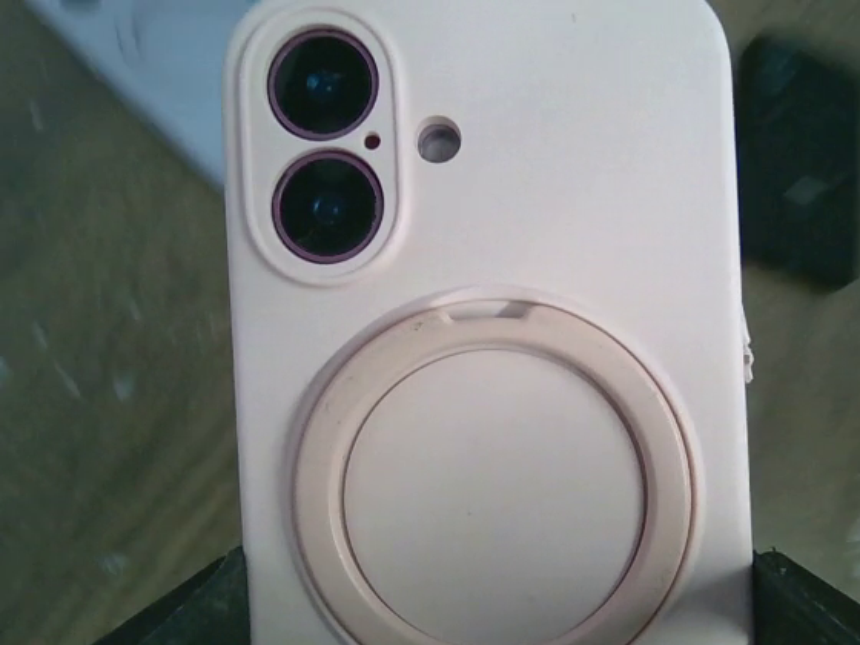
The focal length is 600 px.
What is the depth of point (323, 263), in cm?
7.9
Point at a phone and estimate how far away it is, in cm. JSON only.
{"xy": [482, 191], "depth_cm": 8.1}
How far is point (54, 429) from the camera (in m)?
0.21
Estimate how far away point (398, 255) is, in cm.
8.0
